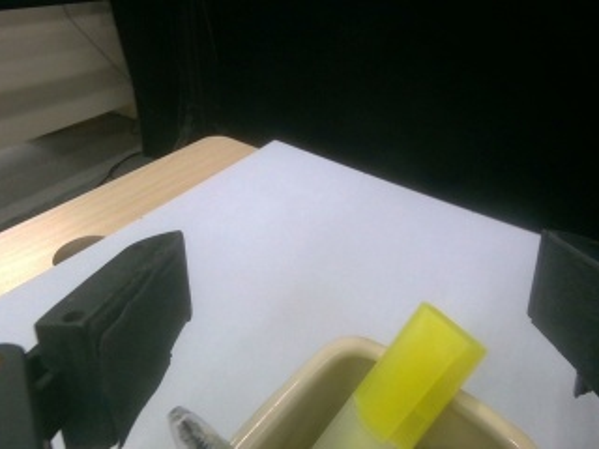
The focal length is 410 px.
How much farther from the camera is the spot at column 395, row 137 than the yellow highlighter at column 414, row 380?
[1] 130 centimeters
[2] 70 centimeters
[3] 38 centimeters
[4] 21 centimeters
[2] 70 centimeters
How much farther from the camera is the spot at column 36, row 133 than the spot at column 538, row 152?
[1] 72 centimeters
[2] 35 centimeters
[1] 72 centimeters
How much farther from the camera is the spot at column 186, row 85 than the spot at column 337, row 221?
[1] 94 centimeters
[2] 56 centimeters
[1] 94 centimeters
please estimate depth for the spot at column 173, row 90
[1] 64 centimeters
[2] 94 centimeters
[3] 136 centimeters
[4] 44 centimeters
[3] 136 centimeters
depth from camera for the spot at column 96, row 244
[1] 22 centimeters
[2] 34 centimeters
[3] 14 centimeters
[2] 34 centimeters
